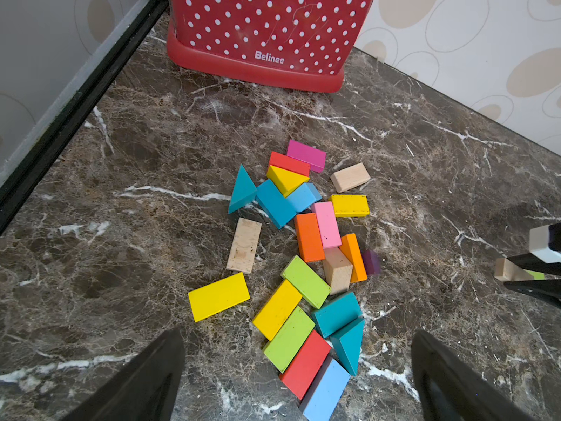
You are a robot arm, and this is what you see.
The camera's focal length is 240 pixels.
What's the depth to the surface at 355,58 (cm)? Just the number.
47.9
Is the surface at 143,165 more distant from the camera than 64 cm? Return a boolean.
False
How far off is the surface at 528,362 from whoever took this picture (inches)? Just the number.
13.6
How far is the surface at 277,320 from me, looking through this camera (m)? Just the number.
0.269
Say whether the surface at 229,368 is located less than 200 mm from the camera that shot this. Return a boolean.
False
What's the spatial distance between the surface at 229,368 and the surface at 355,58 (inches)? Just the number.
21.6
